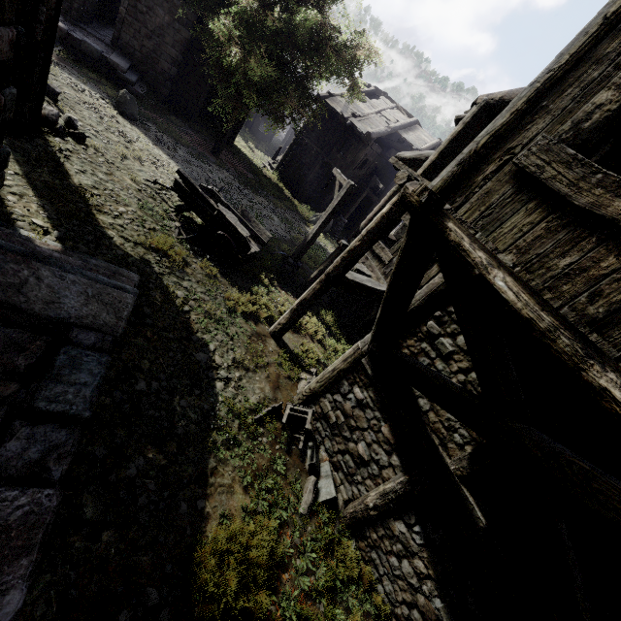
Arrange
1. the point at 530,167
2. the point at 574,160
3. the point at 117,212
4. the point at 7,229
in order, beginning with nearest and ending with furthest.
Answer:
the point at 574,160 < the point at 530,167 < the point at 7,229 < the point at 117,212

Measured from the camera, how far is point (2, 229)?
5.05 meters

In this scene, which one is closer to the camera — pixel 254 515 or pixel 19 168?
pixel 254 515

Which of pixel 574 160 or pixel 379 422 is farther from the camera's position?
pixel 379 422

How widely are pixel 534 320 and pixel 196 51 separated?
2476cm

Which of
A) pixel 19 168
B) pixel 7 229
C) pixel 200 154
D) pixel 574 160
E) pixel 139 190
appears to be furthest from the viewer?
pixel 200 154

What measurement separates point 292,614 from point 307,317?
7.77 metres

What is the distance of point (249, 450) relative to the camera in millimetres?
5625

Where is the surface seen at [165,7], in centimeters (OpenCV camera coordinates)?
(-785, -1640, 1680)

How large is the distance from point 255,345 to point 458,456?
5.10 meters

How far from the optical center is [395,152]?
75.8 feet

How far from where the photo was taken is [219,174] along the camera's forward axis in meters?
16.7

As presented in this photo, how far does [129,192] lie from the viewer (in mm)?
9180

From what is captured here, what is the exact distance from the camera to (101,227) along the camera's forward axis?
7.23m

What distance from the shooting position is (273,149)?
3381 centimetres

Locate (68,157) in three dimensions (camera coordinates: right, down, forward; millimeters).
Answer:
(-6499, -4103, 8336)

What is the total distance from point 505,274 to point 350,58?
18022 mm

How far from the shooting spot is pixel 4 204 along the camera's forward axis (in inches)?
229

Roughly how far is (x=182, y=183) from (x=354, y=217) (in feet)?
66.9

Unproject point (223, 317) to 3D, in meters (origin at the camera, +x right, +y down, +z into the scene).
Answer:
(-2.20, 0.18, 7.88)

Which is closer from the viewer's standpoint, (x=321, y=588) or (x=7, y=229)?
(x=321, y=588)

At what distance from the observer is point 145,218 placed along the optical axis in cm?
863

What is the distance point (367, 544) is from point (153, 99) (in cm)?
2382
